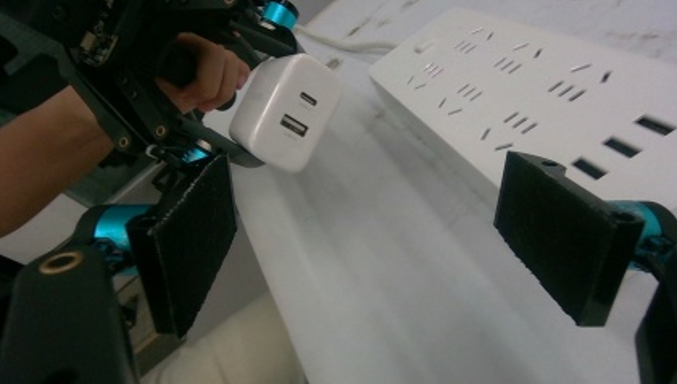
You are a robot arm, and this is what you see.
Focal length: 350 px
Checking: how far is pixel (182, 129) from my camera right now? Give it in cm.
~16.0 cm
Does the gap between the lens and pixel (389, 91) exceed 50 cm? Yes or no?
no
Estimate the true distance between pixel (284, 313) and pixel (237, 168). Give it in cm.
~19.3 cm
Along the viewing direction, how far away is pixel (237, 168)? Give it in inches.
~14.2 in
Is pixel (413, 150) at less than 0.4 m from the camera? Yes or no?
yes
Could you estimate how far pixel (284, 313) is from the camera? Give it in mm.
~210 mm
